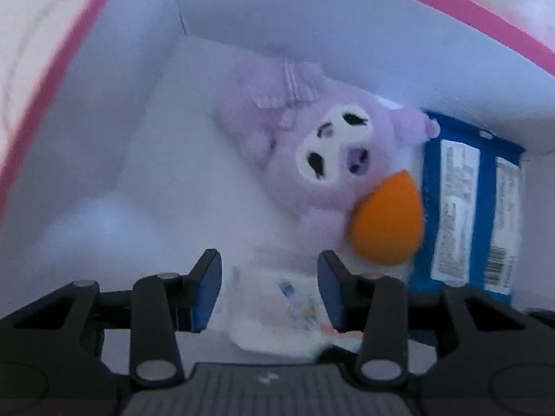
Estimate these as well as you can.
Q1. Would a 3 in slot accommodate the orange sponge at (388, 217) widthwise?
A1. Yep.

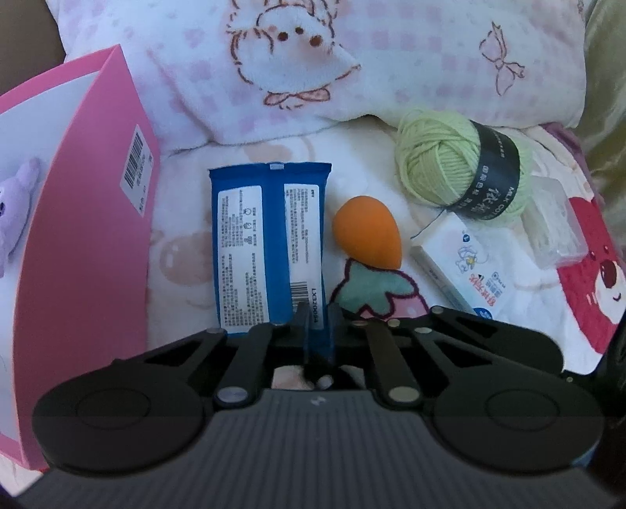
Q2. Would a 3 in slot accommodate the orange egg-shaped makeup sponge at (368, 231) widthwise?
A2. Yep.

